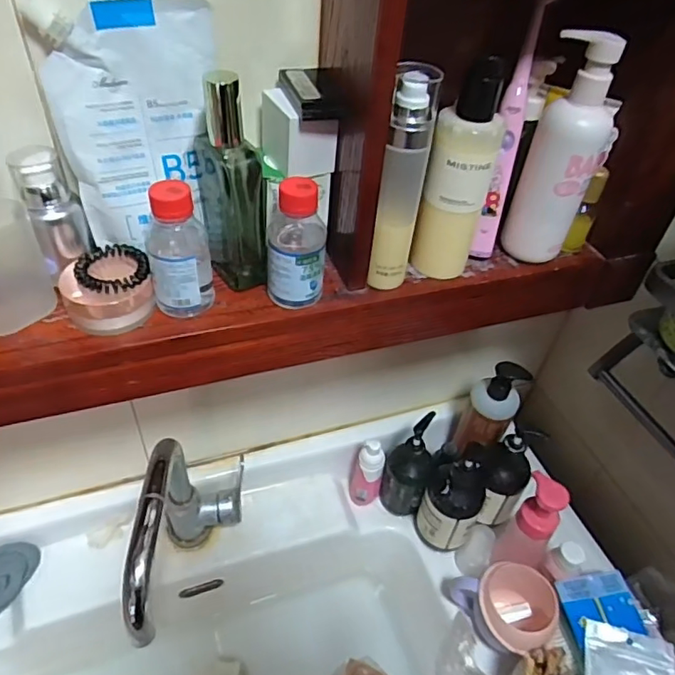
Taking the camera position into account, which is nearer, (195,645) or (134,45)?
(134,45)

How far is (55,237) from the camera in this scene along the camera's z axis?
417 millimetres

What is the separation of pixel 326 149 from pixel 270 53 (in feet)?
0.28

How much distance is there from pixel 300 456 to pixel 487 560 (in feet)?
0.95

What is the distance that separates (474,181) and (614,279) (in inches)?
8.70

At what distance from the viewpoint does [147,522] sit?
18.82 inches

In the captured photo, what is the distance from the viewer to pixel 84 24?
35.6 centimetres

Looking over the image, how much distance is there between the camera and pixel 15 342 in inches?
15.73

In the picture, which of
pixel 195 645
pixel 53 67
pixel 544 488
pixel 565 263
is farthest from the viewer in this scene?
pixel 195 645

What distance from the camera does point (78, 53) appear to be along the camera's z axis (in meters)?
0.36

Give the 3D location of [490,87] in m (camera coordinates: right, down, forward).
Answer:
(0.110, -0.179, 0.395)

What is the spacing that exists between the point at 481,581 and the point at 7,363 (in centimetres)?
54.6

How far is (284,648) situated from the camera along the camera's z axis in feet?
2.42

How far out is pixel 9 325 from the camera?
406mm

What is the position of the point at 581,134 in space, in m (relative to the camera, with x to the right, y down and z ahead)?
(0.193, -0.161, 0.435)

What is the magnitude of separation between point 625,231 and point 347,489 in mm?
499

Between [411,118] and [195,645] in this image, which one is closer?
[411,118]

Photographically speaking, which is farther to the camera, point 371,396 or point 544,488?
point 371,396

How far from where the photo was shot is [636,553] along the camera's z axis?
76.8cm

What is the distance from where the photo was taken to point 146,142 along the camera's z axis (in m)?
0.41

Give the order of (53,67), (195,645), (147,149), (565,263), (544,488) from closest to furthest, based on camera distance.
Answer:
1. (53,67)
2. (147,149)
3. (565,263)
4. (544,488)
5. (195,645)

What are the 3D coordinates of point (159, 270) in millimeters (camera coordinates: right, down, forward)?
(-131, -49, 404)

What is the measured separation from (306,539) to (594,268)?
496 millimetres
